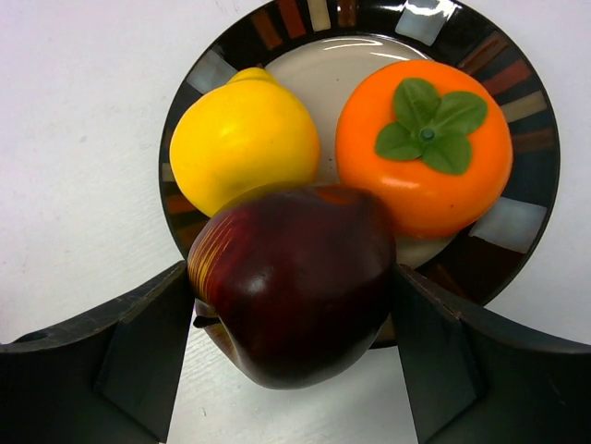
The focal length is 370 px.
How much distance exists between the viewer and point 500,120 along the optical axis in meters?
0.15

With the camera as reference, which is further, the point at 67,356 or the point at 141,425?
the point at 141,425

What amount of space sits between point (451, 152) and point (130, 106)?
0.22 metres

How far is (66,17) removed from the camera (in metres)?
0.29

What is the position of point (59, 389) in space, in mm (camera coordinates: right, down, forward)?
(-41, 30, 63)

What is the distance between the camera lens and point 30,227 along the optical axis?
250mm

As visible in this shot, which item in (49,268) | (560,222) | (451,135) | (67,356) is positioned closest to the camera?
(67,356)

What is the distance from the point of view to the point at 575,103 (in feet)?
0.68

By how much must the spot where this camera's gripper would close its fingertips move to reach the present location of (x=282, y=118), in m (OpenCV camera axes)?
(-0.004, -0.065, 0.011)

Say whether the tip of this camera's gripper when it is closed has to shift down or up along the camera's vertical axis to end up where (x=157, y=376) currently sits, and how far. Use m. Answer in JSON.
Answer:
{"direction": "down", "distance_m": 0.025}

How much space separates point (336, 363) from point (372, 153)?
87 millimetres

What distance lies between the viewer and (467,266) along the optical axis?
182mm

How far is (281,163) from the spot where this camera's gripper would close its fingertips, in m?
0.05

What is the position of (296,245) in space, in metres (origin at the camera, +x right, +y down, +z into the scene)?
(0.001, 0.008, 0.116)

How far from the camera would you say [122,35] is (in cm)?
27.5

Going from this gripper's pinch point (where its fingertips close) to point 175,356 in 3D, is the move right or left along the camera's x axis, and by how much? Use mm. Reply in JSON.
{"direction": "left", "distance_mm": 39}

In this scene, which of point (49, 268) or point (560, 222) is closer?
point (560, 222)

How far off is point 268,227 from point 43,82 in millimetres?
265

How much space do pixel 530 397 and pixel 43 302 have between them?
268mm

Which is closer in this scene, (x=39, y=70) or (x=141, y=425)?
(x=141, y=425)

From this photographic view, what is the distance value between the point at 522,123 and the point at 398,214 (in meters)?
0.10

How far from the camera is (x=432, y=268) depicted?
18.8 centimetres

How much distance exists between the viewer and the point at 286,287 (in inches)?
4.37

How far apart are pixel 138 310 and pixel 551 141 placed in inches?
8.08

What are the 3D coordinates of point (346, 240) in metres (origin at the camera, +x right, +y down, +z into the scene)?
(0.018, 0.007, 0.123)

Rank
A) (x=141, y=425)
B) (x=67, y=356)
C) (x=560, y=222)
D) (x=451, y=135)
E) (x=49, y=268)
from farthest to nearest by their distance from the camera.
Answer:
(x=49, y=268) > (x=560, y=222) > (x=451, y=135) > (x=141, y=425) > (x=67, y=356)

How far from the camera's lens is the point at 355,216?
131 millimetres
